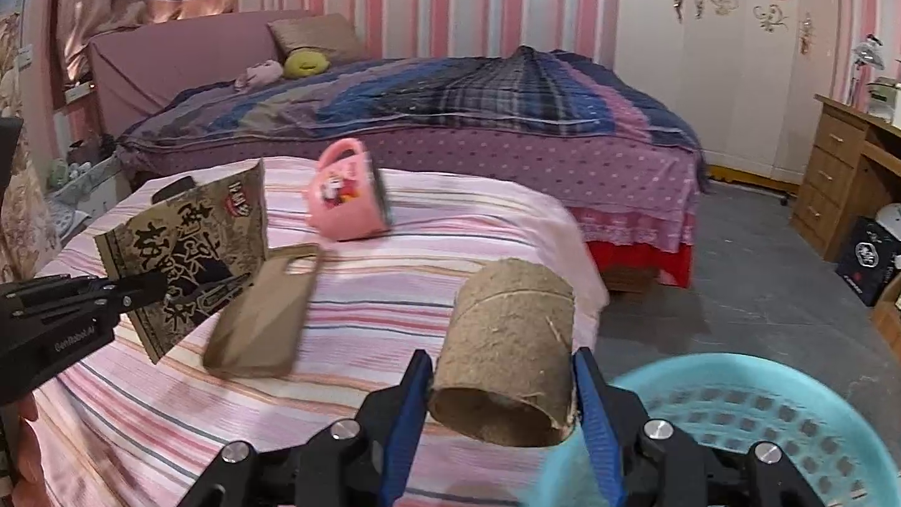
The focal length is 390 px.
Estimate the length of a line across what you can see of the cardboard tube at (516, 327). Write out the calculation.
Real size ≈ 6.7 cm
Endpoints: (495, 444), (529, 262)
Apparent size = √((529 - 495)² + (444 - 262)²) = 185 px
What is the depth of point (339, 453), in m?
0.065
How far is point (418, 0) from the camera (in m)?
2.317
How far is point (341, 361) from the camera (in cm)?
21.6
